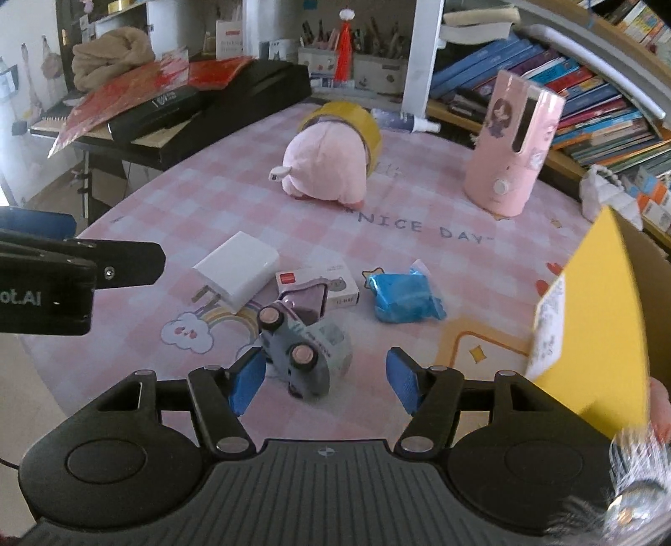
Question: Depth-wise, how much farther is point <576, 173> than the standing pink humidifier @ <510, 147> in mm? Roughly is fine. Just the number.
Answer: 129

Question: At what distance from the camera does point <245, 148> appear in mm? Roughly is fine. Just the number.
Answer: 392

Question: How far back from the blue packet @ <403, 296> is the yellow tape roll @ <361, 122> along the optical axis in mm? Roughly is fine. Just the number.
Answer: 74

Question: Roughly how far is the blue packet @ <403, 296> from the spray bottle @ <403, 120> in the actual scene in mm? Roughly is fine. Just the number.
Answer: 368

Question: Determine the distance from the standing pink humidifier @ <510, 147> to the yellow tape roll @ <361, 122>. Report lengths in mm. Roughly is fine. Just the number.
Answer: 160

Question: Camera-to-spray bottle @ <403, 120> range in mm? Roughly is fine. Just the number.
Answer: 451

